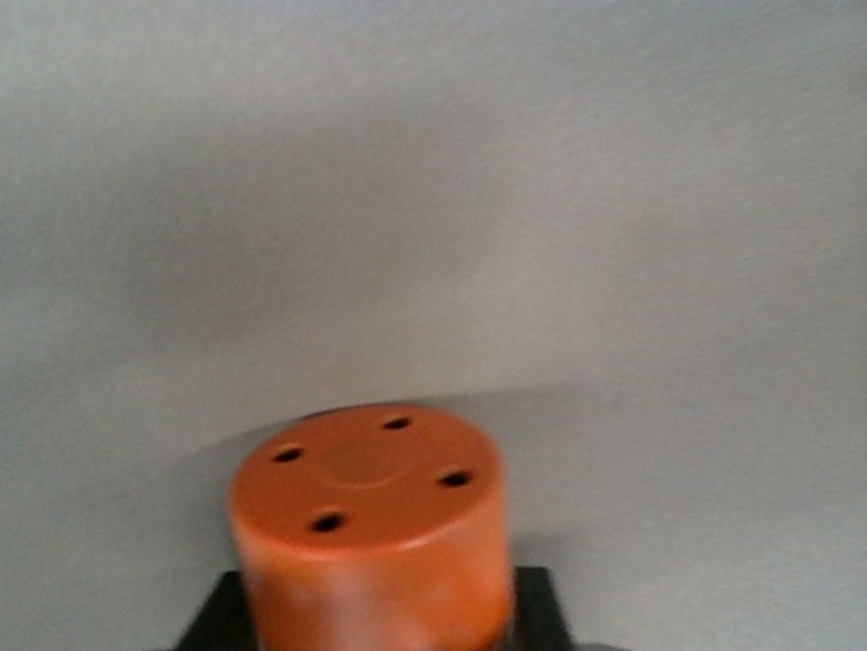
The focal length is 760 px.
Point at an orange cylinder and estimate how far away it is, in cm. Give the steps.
Location: (365, 509)
Edge pixels: (252, 609), (510, 585)
Size in pixels = √((510 - 252)² + (609 - 585)²) = 259 px
Physical size ≈ 4.3 cm
Depth = focal length × physical size / size in pixels = 760 × 4.3 / 259 = 12.6 cm
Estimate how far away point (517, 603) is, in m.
0.145
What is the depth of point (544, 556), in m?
0.164
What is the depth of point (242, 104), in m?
0.122
